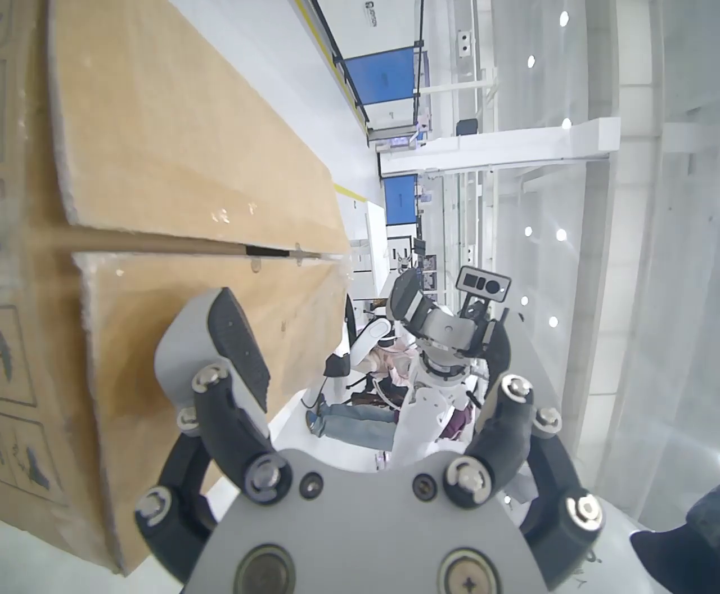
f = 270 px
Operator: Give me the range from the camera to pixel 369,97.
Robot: About 417 cm
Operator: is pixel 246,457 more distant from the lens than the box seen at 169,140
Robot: No
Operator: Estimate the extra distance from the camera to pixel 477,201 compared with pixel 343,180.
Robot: About 252 cm
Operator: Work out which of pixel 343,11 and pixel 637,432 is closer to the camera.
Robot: Pixel 343,11
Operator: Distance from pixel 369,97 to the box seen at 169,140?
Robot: About 512 cm
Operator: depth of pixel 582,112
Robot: About 381 cm
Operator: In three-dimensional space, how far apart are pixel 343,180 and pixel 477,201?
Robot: About 386 cm
